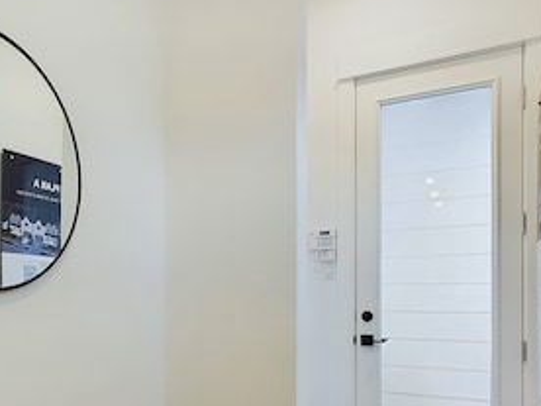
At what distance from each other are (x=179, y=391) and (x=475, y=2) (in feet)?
8.35

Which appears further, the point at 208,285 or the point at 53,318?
the point at 208,285

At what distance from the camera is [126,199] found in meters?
1.98

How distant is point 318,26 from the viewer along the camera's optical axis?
333 centimetres

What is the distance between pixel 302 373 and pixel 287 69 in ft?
4.07

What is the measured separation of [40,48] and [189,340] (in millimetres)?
1297

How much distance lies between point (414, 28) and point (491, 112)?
0.63 meters

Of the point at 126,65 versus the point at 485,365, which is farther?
the point at 485,365

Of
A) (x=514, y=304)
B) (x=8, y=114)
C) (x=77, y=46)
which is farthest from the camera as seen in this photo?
(x=514, y=304)

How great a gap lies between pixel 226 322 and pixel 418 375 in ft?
4.49

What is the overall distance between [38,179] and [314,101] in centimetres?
206

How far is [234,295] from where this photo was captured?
2075 mm

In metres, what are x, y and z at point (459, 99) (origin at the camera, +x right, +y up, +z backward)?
(0.97, 0.52, -3.08)

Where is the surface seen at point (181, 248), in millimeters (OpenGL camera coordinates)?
(-418, -214, -2184)

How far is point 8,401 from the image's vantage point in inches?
50.5

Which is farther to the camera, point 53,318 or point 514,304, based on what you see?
point 514,304

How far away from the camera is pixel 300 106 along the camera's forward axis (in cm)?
218

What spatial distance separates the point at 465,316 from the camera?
286 centimetres

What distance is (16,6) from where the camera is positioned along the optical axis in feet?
5.05

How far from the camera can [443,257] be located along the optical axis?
2.94 metres

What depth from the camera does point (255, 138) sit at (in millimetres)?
2153

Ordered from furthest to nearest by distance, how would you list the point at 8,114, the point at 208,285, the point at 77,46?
the point at 208,285 > the point at 77,46 > the point at 8,114

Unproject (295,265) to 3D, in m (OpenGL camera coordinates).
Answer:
(0.08, -0.27, -2.02)
